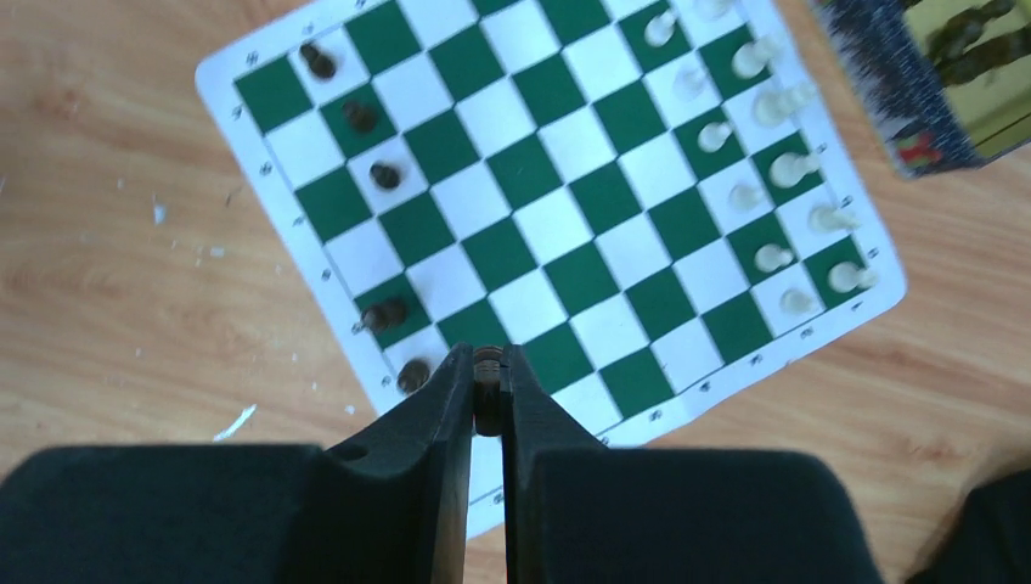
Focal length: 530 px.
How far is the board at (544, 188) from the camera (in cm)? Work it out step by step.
Real span ≈ 33.6 cm
Edges: (320, 305), (798, 56)
Span in the image = √((798 - 320)² + (305 - 56)²) = 539 px
Depth = focal length · real span / span in the image = 530 · 33.6 / 539 = 33.0 cm
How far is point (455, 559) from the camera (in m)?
0.088
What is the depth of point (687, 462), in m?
0.033
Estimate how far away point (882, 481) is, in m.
0.340
